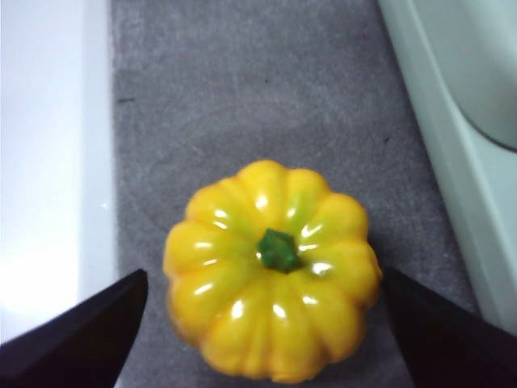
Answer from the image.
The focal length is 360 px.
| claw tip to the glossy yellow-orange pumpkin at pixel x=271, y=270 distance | 7 millimeters |
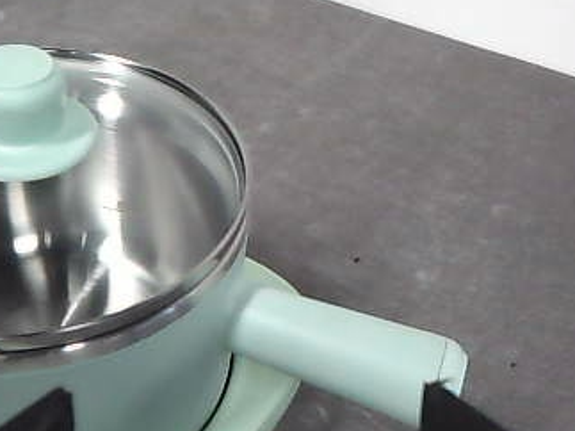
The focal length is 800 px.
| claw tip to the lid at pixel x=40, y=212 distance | 154 millimeters |
